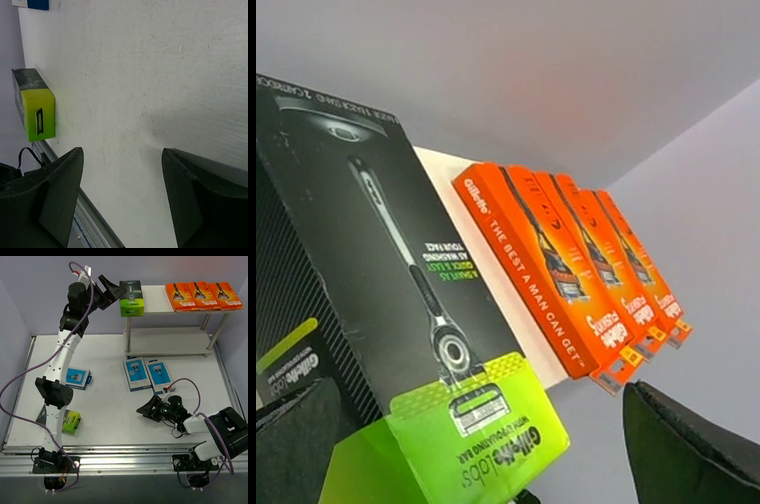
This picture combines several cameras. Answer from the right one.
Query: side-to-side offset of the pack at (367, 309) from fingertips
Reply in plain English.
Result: The TCP must translate sideways to align with the pack at (367, 309), by 0.042 metres to the left.
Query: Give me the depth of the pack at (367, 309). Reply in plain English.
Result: The camera sees the pack at (367, 309) at a depth of 0.184 metres.
